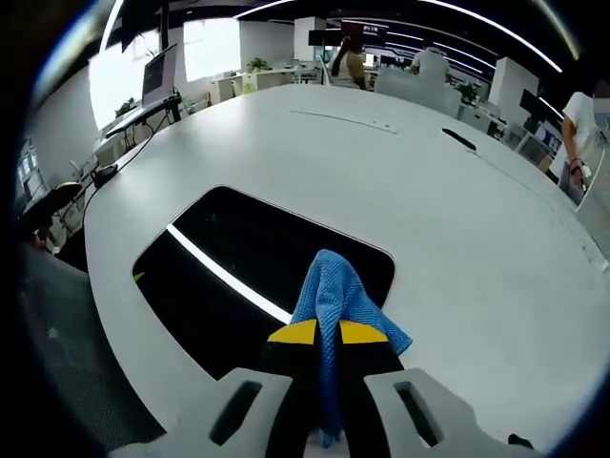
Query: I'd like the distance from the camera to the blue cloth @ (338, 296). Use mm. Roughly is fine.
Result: Approximately 116 mm.
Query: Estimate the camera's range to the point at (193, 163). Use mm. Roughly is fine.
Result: Approximately 293 mm.
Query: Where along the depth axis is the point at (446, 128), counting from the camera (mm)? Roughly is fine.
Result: Approximately 492 mm.
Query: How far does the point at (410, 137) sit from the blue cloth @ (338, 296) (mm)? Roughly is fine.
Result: Approximately 411 mm.
